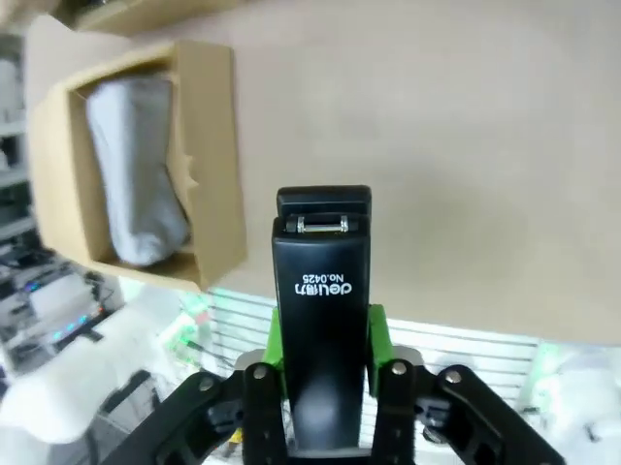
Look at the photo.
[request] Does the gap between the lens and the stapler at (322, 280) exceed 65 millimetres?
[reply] yes
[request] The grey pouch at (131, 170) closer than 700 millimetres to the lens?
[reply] yes
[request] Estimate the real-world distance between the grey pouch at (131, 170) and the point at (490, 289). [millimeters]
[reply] about 380 millimetres
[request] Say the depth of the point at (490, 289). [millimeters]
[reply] about 316 millimetres
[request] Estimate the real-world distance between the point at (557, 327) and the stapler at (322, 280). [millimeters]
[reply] about 337 millimetres
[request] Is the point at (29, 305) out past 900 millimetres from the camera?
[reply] yes
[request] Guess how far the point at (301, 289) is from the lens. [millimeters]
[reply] about 105 millimetres
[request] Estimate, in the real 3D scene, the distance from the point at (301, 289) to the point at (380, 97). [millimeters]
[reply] about 246 millimetres
